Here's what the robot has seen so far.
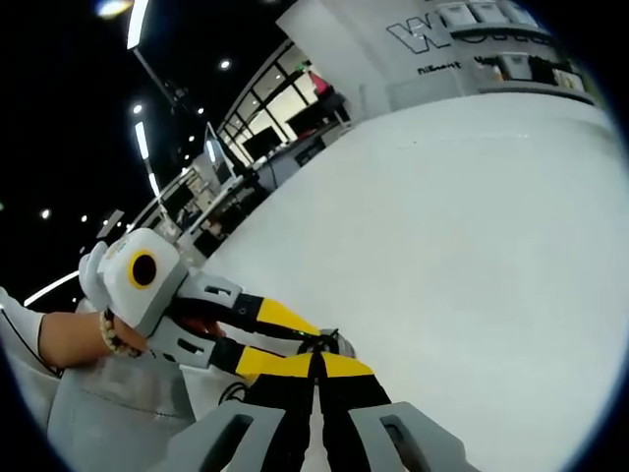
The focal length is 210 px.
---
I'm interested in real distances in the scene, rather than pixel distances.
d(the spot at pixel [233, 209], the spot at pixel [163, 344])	317.6 centimetres.
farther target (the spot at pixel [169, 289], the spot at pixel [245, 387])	The spot at pixel [245, 387].
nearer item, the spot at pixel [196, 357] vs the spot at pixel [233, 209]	The spot at pixel [196, 357].
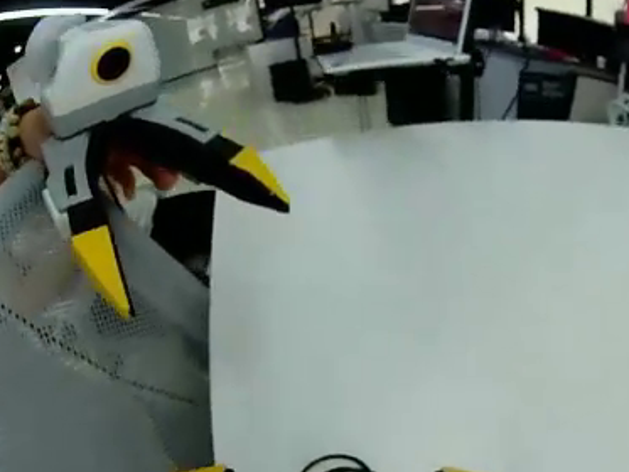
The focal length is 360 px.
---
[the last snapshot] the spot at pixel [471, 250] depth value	30.4 centimetres.
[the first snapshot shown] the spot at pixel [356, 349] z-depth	14.0 centimetres.
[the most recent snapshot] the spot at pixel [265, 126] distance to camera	286.5 centimetres.
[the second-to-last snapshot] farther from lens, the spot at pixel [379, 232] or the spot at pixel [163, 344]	The spot at pixel [379, 232].
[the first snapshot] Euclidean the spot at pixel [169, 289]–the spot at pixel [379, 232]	21.3 centimetres.
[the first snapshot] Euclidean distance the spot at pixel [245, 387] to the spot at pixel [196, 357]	8.1 centimetres.
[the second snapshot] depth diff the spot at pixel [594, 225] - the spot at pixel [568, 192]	-5.5 centimetres.
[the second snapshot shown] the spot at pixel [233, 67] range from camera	446.4 centimetres.
